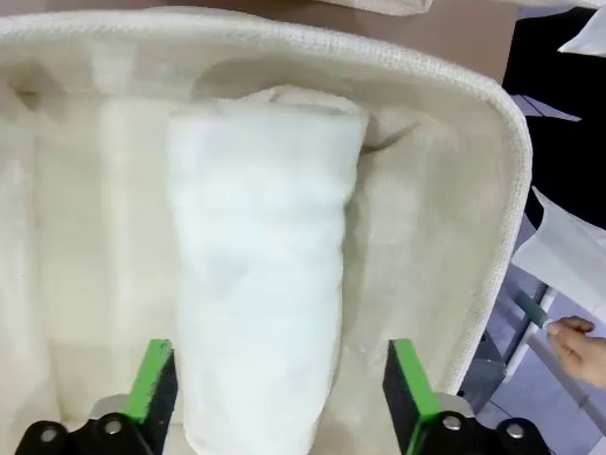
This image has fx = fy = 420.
Depth check: is the white towel at 264,282 in front of point 411,252 from the camera's point of view? Reply YES or NO.

YES

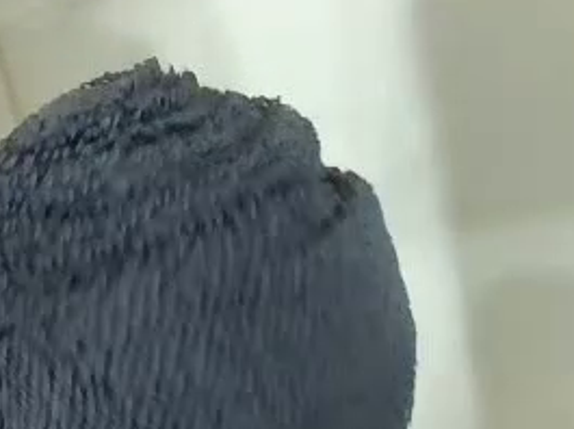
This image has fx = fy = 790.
Depth check: is point 497,323 in front of the dark grey towel at 167,347 from the camera's point of view? Reply YES or NO.

NO

